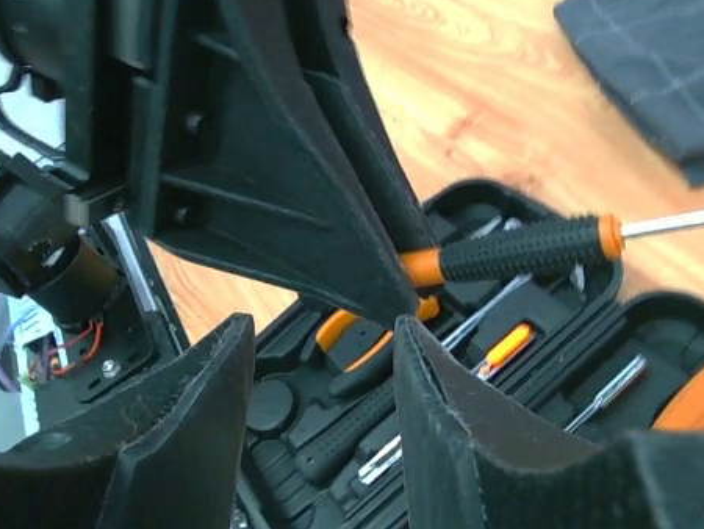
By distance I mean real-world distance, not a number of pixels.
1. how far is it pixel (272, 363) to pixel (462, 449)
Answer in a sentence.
The distance is about 0.341 m.
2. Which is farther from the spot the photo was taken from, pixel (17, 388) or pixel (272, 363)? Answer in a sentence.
It's pixel (17, 388).
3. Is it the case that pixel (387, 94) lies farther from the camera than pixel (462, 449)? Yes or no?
Yes
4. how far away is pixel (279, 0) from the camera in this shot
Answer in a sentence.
I'd say 0.140 m.
